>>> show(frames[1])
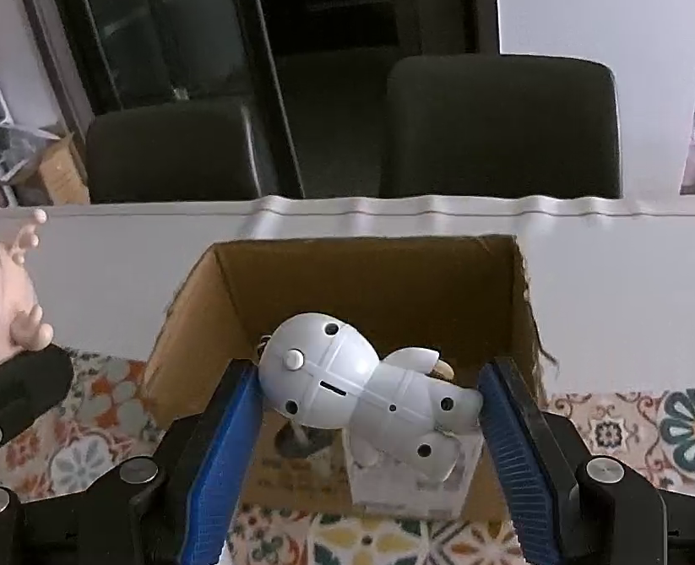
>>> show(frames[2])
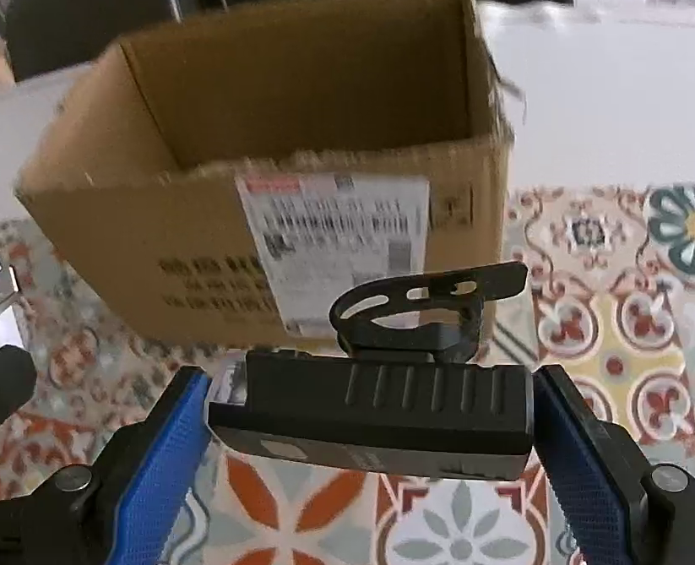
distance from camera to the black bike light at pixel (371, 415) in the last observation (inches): 4.1
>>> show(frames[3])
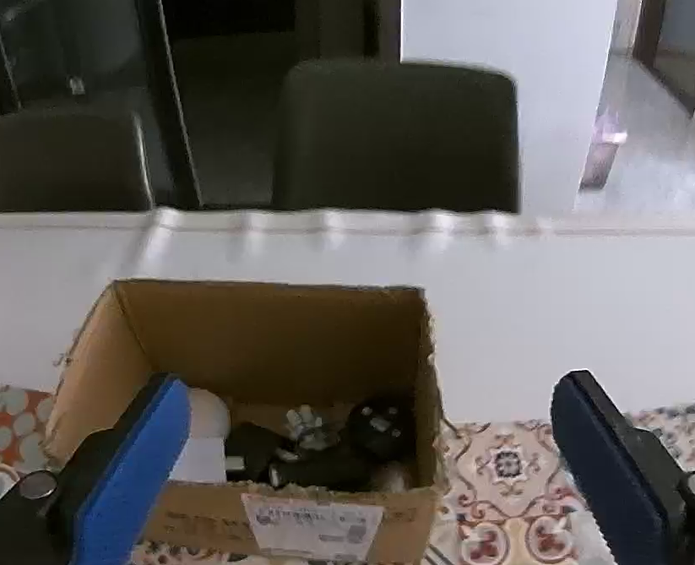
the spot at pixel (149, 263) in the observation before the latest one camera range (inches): 9.9
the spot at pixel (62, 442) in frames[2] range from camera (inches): 12.2
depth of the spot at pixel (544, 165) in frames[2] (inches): 14.6
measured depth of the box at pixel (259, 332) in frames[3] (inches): 15.1
